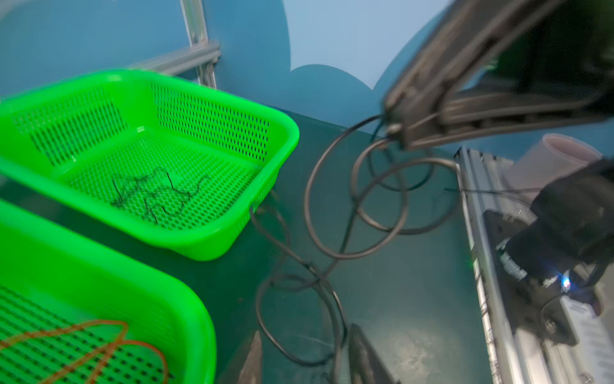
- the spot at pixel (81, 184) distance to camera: 32 cm
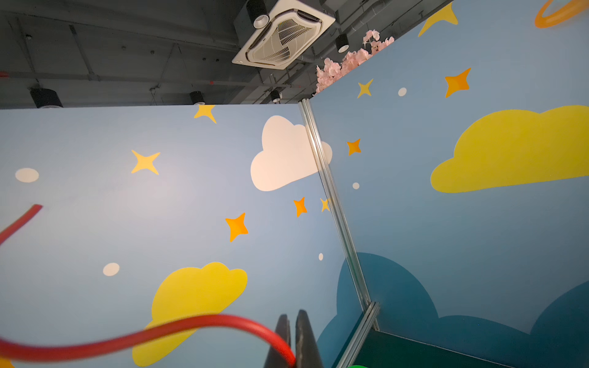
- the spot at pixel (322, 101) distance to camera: 76 cm
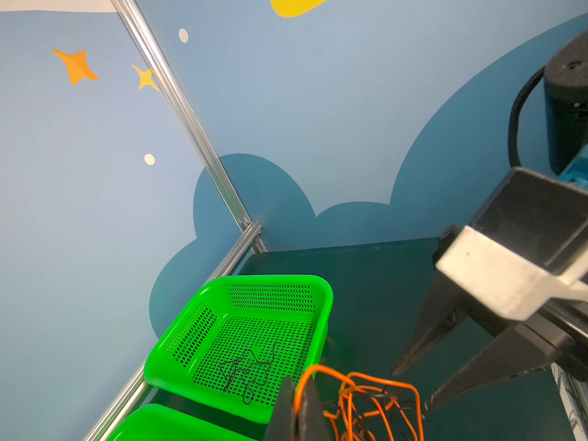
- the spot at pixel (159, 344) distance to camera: 50 cm
